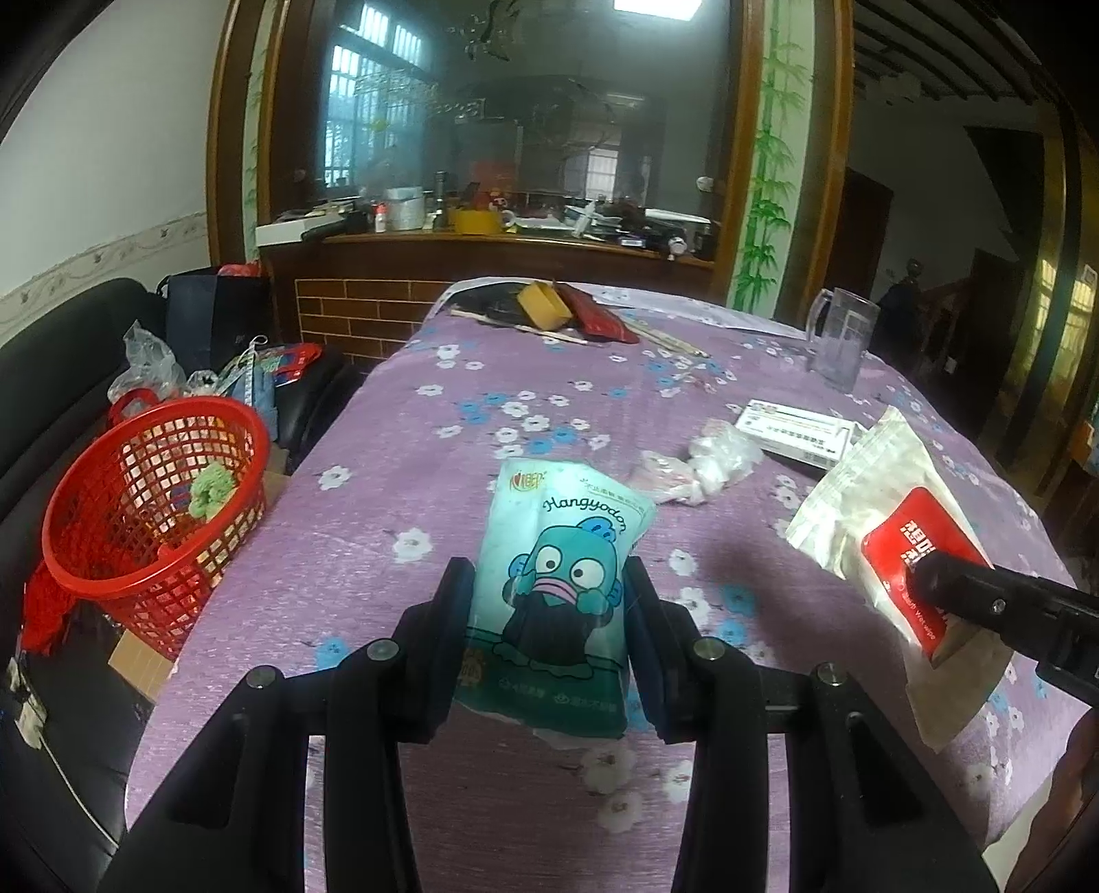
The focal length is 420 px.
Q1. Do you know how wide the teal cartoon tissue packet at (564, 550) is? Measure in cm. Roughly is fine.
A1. 4 centimeters

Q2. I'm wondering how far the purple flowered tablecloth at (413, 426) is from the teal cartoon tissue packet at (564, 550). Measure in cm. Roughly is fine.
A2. 25 centimeters

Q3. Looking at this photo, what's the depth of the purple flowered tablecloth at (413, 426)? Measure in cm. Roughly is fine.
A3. 33 centimeters

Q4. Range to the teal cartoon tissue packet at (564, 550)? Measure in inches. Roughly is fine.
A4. 4 inches

